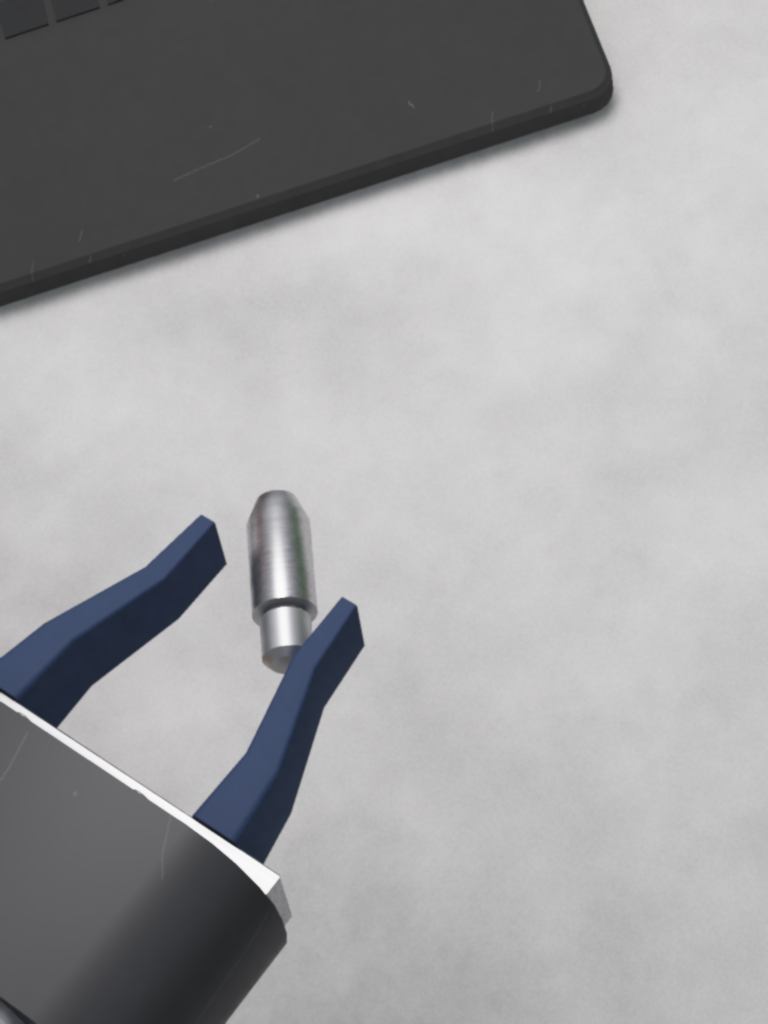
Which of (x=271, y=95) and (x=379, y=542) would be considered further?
(x=271, y=95)

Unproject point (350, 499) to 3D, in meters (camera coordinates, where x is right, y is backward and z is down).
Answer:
(-0.010, -0.624, -0.004)

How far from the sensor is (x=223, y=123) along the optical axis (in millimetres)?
674

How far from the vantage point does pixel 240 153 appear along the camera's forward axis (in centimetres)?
66.8

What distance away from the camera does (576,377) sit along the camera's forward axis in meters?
0.629

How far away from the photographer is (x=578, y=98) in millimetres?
657

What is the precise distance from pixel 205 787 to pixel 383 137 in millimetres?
223

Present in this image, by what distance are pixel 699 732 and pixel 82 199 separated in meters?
0.272

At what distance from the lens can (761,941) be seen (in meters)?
0.551

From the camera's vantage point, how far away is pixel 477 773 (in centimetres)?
58.2

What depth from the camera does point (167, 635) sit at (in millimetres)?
615

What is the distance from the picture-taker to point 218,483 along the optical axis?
63.3 cm

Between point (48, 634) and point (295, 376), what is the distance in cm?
20.0

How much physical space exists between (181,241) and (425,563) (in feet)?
0.471

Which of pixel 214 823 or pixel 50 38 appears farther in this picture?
pixel 50 38

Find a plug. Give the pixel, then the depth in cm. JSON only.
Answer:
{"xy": [281, 576], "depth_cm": 47.2}

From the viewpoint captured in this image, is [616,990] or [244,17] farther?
[244,17]

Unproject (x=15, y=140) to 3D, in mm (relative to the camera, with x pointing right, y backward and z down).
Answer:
(-126, -685, -127)
